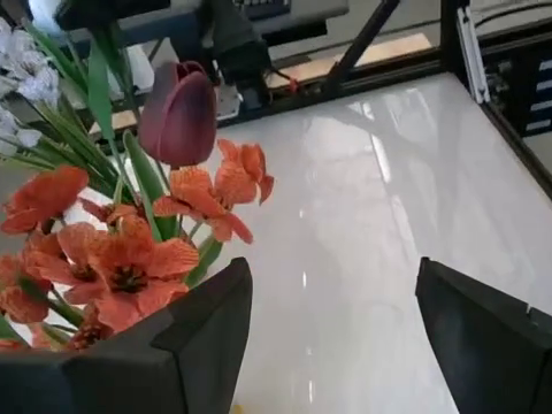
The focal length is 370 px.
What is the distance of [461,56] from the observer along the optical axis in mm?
596

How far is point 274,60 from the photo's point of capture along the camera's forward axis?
91.4 centimetres

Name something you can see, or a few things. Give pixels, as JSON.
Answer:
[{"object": "dark red tulip", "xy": [179, 115]}]

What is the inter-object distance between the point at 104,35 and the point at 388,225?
34.8 cm

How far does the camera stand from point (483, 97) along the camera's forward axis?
21.99 inches

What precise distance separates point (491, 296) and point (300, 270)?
0.371 metres

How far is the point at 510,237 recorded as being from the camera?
15.35 inches

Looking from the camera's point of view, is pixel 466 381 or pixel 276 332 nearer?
pixel 466 381

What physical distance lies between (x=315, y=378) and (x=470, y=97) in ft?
1.605

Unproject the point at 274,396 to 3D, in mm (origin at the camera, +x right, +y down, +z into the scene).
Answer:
(-1, 180, 353)

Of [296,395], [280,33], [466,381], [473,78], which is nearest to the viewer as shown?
[466,381]

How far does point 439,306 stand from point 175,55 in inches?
40.61

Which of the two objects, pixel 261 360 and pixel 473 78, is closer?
pixel 261 360

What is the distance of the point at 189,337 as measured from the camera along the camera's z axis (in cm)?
6.4

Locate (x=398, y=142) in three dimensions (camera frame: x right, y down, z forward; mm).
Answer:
(184, -98, 549)

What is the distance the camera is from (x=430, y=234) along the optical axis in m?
0.424

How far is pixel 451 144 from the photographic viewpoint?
51.3 centimetres

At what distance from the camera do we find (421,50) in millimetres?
673
